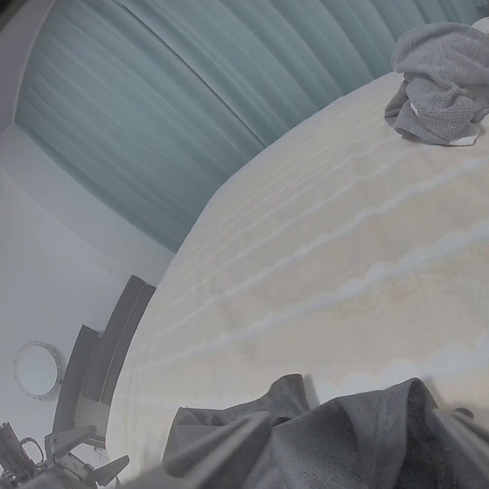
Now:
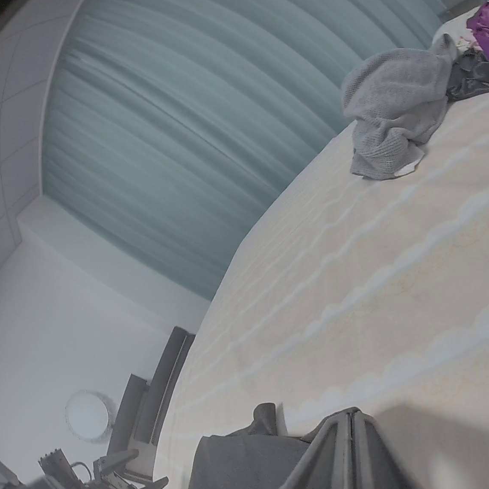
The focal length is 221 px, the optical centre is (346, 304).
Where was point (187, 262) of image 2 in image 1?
[154, 207]
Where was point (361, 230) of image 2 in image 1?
[414, 189]
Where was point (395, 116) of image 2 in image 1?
[461, 86]
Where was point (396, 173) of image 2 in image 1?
[453, 141]
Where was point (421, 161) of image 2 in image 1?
[479, 137]
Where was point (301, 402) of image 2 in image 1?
[346, 374]
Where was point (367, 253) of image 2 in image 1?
[428, 213]
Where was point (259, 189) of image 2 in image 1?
[247, 140]
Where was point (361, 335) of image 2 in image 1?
[435, 301]
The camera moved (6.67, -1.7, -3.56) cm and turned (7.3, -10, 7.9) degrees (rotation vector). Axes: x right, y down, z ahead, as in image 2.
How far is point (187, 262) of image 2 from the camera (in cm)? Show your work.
In image 1: (154, 207)
Lens distortion: too large to triangulate
Estimated depth ≈ 192.7 cm
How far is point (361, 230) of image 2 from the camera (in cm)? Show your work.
In image 1: (414, 189)
Lens distortion: too large to triangulate
Estimated depth ≈ 22.5 cm
